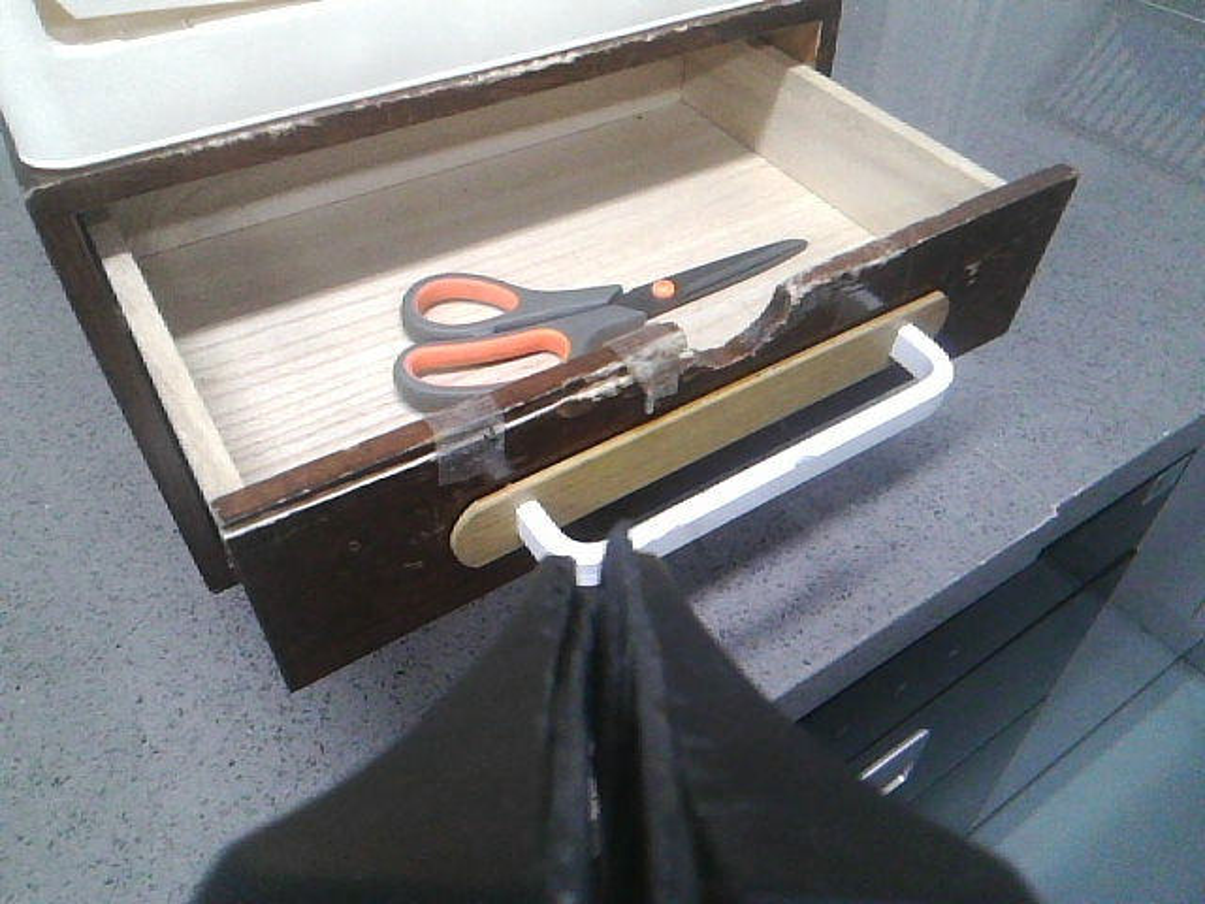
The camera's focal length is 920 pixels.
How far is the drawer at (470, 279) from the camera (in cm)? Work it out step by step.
Physical span ≈ 33.7 cm
Edges: (142, 445), (846, 90)
Span in the image = sqrt((846 - 142)^2 + (445 - 90)^2) = 788 px
Distance = focal length * physical span / span in the image = 920 * 33.7 / 788 = 39.3 cm
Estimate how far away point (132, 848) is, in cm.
34.6
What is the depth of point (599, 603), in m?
0.126
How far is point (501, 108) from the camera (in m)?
0.458
